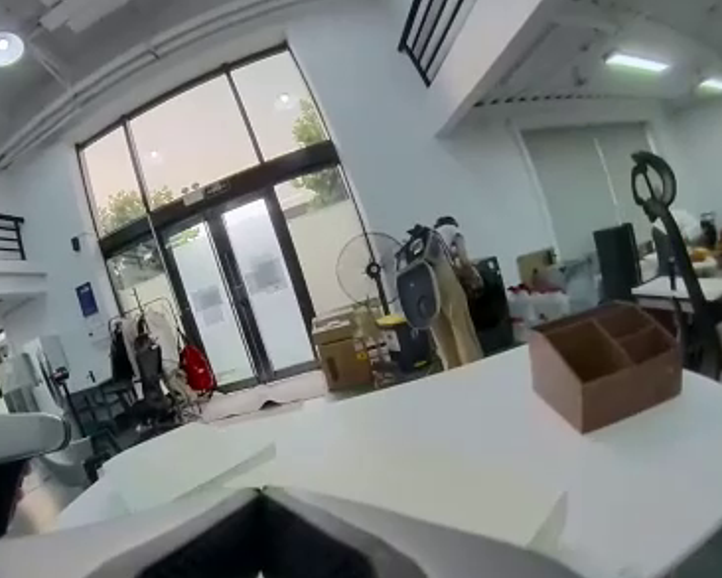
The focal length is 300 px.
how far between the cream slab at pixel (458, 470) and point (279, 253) 3.48 meters
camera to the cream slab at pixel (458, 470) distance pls 0.36 meters
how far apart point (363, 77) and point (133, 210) 3.46 meters
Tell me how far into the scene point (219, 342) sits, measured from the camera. 3.45 meters
